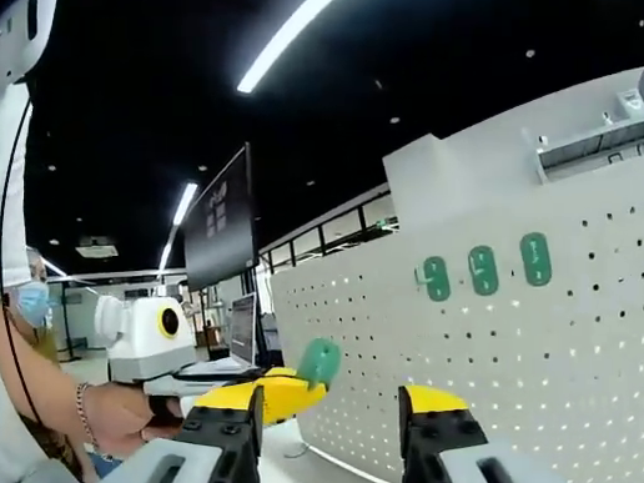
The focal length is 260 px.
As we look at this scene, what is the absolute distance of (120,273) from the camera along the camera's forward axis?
15.383ft

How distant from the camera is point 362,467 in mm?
306

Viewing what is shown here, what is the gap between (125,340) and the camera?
5.93 inches

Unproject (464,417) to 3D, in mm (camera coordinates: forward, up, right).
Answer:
(59, -53, 44)

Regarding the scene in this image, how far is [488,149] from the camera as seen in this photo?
2207mm

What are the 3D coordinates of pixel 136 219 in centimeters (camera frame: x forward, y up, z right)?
(348.8, 42.5, -297.7)

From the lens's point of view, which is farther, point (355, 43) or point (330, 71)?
point (330, 71)

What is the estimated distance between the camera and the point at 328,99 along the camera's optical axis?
91.14 inches

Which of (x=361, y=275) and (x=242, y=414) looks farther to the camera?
(x=361, y=275)

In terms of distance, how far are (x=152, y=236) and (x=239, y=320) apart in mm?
4252

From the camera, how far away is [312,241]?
5005 mm

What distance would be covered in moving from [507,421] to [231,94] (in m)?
2.534

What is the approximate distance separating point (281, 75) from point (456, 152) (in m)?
1.942

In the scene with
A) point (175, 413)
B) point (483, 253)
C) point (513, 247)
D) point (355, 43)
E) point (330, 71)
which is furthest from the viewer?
point (330, 71)

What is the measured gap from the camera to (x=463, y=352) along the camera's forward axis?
214 mm

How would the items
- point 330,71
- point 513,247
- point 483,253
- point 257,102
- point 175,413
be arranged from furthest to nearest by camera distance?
point 257,102 → point 330,71 → point 483,253 → point 513,247 → point 175,413

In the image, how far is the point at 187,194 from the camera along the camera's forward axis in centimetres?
306.2

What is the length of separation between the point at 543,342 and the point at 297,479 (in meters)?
0.431

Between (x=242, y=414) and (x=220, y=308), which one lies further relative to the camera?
(x=220, y=308)

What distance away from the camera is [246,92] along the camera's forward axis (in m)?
1.714

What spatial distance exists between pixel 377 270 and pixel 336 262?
0.234ft

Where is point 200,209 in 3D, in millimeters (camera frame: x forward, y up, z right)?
(951, 133, -473)

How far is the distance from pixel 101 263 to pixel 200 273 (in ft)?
18.513
